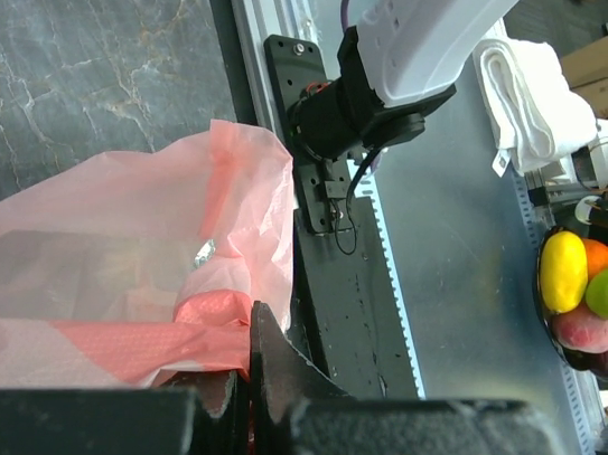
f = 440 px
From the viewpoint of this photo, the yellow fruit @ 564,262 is 0.596m away.
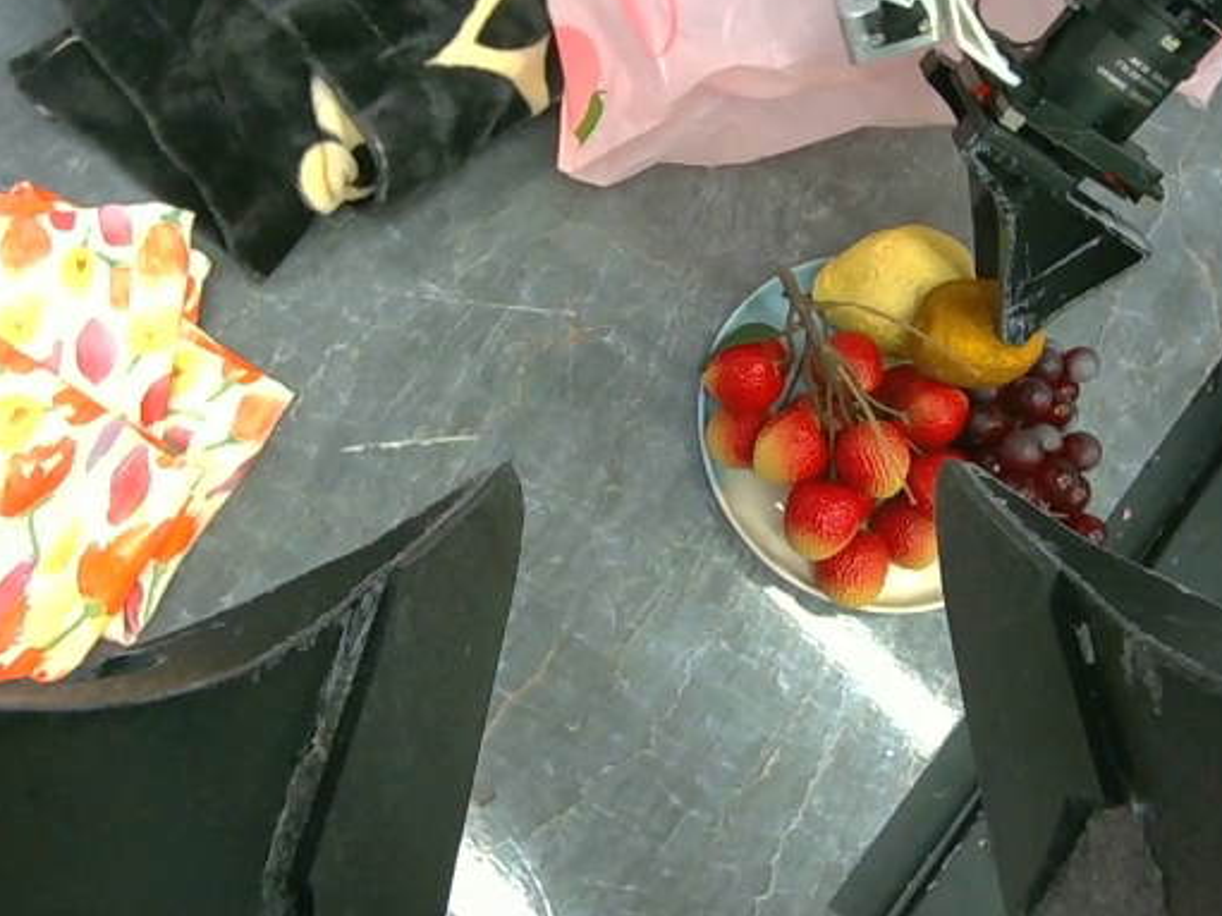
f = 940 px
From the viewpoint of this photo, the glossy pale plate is 0.505m away.
